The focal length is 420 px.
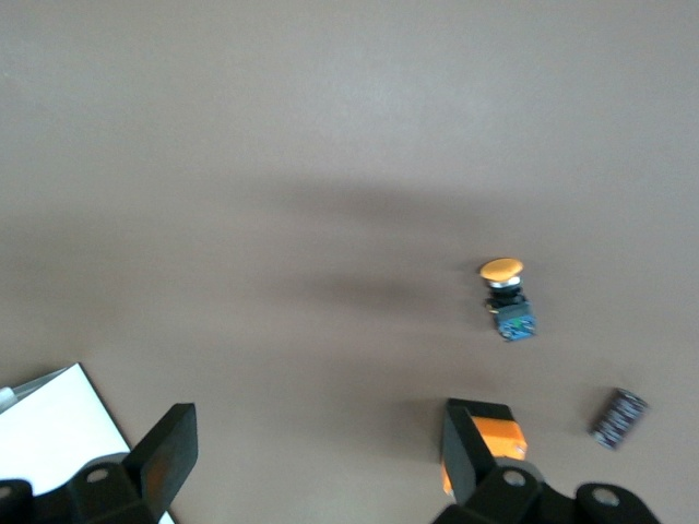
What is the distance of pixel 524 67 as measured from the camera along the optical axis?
0.386m

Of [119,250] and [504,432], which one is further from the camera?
[119,250]

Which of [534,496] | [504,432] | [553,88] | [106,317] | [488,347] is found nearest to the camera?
[534,496]

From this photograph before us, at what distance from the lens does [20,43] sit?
0.425 meters

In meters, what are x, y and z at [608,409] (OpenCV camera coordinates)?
(0.284, 0.162, 0.463)

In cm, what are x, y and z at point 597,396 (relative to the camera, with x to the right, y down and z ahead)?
(27.5, 14.9, 46.9)

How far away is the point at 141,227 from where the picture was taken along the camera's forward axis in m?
0.466

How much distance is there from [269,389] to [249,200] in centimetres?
22.7

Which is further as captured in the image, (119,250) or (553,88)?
(119,250)

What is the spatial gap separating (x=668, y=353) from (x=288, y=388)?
0.421 m

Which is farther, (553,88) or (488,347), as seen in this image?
(488,347)

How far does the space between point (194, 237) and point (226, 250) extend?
3.8 cm

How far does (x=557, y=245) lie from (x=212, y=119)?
373 mm

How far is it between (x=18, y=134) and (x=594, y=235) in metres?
0.614

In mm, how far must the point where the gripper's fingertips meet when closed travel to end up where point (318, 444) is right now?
397

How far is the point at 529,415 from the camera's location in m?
0.484

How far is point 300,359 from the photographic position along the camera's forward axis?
1.614 feet

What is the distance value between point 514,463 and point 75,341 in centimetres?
53.8

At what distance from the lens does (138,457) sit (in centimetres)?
11.6

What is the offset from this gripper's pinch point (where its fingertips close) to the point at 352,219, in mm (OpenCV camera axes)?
(11, -105, 277)

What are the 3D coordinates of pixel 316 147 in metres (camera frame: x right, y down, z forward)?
(-0.036, -0.116, 0.424)

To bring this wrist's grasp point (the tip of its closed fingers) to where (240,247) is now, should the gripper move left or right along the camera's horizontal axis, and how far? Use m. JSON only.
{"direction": "left", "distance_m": 0.111}

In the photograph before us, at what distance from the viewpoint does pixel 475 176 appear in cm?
41.7

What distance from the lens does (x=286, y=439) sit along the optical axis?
0.526m

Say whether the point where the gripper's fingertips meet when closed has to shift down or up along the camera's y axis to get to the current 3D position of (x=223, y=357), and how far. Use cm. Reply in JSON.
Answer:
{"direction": "down", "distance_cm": 5.2}

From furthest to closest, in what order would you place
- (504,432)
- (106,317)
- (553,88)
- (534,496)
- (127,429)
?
(127,429)
(106,317)
(504,432)
(553,88)
(534,496)

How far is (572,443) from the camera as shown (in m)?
0.489
